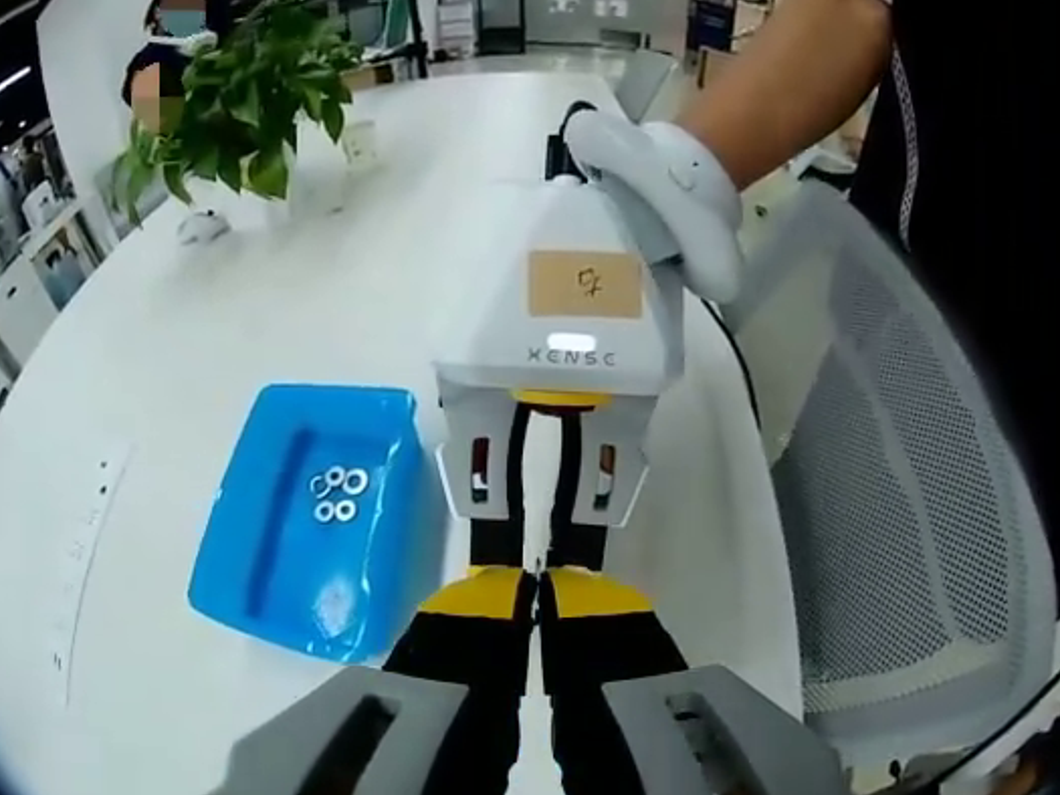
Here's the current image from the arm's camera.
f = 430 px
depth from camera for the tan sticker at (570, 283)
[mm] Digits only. 93
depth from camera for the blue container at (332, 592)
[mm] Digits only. 221
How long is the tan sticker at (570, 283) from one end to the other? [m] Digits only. 0.025
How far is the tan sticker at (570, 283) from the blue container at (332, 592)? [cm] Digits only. 24.1
